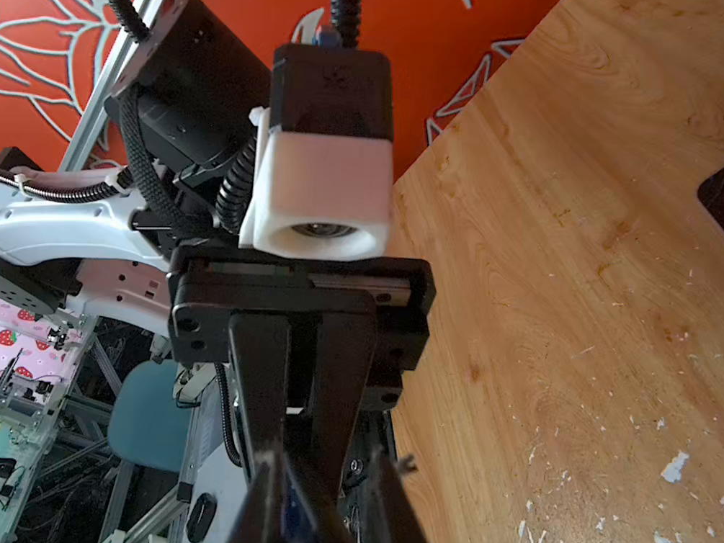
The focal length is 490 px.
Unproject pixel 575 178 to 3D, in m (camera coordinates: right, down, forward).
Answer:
(0.201, -0.086, 0.472)

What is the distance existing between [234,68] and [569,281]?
0.343 m

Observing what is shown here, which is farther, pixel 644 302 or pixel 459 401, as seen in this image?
pixel 459 401

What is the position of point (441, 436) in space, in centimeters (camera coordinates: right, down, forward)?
(7.1, 14.1, 48.3)

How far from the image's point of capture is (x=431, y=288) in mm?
196

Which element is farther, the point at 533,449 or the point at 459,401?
the point at 459,401

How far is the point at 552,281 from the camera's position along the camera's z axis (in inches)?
17.66

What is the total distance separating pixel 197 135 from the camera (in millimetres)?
201

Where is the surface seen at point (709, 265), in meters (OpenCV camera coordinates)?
(0.235, -0.007, 0.351)

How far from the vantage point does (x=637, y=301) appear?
38.3 cm

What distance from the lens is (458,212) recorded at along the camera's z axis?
1.949ft

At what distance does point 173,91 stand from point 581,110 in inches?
17.35

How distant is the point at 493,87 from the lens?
0.636 m

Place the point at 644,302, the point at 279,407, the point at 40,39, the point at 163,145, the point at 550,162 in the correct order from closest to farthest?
the point at 279,407, the point at 163,145, the point at 644,302, the point at 550,162, the point at 40,39

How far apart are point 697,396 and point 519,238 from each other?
0.675ft

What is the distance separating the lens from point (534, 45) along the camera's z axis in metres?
0.599

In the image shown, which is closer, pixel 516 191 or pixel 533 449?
pixel 533 449

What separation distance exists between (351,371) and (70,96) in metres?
0.695

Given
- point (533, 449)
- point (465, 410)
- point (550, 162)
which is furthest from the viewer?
point (550, 162)

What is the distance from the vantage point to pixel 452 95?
2.347 feet

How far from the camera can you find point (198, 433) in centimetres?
97.7

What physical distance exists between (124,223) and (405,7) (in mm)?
495

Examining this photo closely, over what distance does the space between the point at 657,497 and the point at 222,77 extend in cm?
34.2
